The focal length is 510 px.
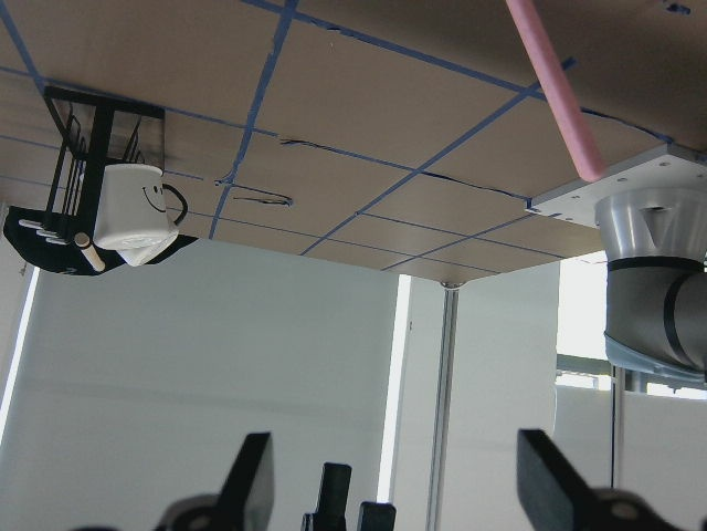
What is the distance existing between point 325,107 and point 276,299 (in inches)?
73.74

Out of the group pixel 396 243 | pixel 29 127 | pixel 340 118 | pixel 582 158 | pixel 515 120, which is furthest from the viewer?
pixel 396 243

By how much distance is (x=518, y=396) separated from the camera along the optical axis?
9.038 feet

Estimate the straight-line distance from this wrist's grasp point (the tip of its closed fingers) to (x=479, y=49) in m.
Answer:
0.384

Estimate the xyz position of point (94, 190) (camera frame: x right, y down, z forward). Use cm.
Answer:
(-30.6, -8.7, 60.0)

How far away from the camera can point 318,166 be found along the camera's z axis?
0.746 meters

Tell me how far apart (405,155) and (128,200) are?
0.347 meters

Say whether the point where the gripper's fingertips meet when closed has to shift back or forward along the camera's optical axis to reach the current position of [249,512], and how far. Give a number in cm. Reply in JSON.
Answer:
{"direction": "back", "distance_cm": 3.8}

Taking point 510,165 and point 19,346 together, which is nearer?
point 510,165

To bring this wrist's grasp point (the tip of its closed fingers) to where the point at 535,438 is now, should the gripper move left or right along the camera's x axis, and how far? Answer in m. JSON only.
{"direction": "right", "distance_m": 0.038}

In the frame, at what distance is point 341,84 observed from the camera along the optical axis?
0.522 meters

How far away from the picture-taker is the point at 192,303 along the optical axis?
2283 millimetres

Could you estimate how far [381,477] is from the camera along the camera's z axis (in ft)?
7.990

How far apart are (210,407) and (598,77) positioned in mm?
2143

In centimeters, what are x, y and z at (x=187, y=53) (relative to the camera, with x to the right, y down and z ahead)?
(-16.3, -20.4, 49.6)

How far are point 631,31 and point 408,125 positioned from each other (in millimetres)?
249

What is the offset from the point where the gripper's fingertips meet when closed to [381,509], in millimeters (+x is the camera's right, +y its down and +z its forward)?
(4, 92, 155)

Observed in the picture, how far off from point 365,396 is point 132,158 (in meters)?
1.938

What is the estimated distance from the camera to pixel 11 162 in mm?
875

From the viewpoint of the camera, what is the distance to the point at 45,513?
2.040m

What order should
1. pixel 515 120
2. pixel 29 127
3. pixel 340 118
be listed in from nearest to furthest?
pixel 515 120
pixel 340 118
pixel 29 127

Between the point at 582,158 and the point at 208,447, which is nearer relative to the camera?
the point at 582,158

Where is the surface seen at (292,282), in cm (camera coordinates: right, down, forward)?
(-29.9, 8.0, 241.5)

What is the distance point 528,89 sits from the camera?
0.491 metres

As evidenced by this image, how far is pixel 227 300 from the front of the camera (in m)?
2.325

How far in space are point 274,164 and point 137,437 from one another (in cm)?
184.4

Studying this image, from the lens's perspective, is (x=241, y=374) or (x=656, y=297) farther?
(x=241, y=374)
